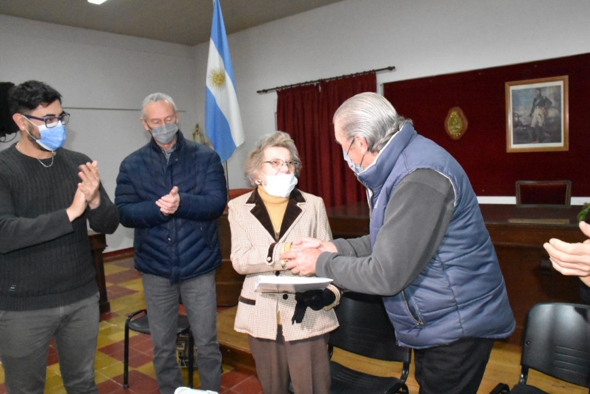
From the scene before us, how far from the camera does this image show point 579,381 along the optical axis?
1757 millimetres

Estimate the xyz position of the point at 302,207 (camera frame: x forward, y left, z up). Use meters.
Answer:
(1.99, -0.04, -0.05)

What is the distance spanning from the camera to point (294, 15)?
263 inches

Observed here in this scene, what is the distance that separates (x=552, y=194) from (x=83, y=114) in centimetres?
610

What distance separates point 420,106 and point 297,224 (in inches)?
166

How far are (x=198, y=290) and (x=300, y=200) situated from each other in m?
0.78

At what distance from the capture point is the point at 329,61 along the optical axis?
21.0 feet

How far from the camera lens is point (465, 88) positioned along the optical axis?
17.3 feet

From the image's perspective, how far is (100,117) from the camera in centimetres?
681

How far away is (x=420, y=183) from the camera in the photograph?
1.25 metres

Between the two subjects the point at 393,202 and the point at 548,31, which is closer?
the point at 393,202

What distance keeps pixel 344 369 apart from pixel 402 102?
4347mm

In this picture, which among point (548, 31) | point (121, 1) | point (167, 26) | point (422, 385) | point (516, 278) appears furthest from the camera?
point (167, 26)

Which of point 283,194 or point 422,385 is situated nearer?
point 422,385

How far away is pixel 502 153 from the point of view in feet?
16.9

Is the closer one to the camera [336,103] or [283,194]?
[283,194]

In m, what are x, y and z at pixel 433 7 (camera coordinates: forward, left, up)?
(5.38, -1.67, 2.27)

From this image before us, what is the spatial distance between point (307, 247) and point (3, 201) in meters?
1.18

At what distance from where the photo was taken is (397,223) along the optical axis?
4.07 ft

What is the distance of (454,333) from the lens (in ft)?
4.37

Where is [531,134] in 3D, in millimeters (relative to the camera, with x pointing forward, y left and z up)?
(4938, -2604, 691)

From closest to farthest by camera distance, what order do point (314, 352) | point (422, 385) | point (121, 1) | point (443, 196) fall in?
point (443, 196) < point (422, 385) < point (314, 352) < point (121, 1)

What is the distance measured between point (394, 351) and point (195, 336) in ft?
3.42
